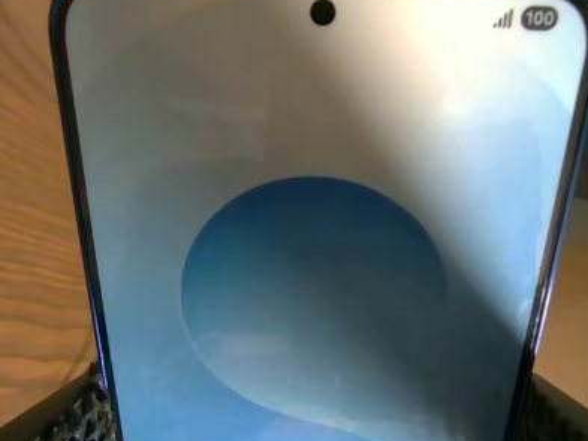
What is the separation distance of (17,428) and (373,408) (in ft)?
0.187

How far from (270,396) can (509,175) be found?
0.055m

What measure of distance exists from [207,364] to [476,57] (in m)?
0.066

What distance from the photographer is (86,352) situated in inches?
16.90

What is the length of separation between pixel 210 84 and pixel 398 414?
65mm

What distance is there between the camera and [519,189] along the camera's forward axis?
72 mm

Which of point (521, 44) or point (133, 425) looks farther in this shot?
point (133, 425)

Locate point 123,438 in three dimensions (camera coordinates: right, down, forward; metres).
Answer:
(-0.032, 0.041, 0.092)

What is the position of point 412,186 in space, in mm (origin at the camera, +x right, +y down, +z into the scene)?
(18, -5, 73)

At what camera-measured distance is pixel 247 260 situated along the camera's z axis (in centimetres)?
7.9

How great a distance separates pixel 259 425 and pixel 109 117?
59 millimetres

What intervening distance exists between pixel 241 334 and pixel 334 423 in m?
0.025

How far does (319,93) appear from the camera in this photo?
7.0 cm

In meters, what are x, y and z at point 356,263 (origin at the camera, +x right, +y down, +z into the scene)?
(0.010, 0.007, 0.078)

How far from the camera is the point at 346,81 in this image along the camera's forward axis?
0.069m

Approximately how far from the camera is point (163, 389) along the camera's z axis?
88mm

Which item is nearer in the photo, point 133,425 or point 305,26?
point 305,26

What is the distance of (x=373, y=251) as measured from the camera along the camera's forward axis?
0.077 m

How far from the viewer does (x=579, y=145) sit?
70mm

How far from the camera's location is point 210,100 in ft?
0.233
